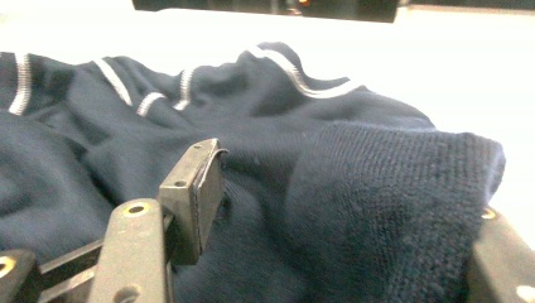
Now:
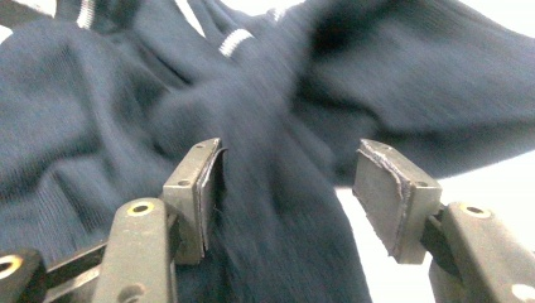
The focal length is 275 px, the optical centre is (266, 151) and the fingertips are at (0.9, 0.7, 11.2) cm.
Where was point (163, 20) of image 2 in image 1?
[91, 90]
